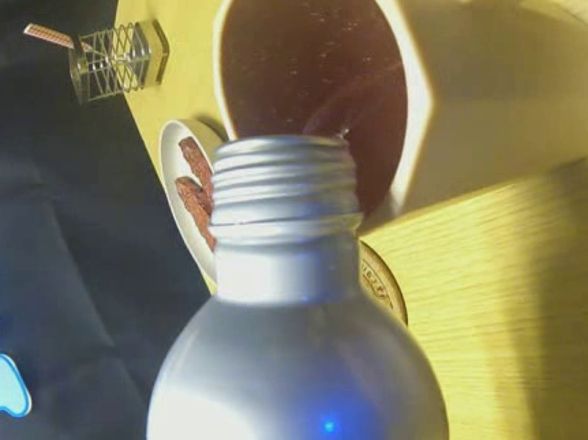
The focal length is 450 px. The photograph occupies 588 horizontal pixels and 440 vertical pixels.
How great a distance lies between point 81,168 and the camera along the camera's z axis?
0.70 m

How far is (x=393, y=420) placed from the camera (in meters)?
0.07

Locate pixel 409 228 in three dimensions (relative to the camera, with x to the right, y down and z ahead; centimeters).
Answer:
(6.3, 0.3, 24.0)

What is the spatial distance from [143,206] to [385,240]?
530 mm

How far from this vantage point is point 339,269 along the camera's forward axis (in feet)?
0.27

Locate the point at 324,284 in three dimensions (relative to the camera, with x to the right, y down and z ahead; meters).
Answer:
(0.005, 0.013, 0.080)

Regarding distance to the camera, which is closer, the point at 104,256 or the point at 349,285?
the point at 349,285

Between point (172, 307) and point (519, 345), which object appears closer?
point (519, 345)

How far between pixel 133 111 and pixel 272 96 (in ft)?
2.04

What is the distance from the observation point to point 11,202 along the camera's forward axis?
2.123 feet

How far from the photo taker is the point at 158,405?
0.250ft

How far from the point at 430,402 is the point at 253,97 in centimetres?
11.1

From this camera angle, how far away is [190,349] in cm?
7.9

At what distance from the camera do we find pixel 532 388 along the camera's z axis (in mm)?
188

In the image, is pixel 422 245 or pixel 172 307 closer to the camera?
pixel 422 245

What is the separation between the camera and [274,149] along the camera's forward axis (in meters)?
0.08

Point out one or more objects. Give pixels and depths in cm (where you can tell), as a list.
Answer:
- round disc [386,279]: 26.4 cm
- bottle [298,433]: 6.3 cm
- small white dish [183,176]
- cup [434,81]: 6.9 cm
- black cloth wall [66,286]: 61.5 cm
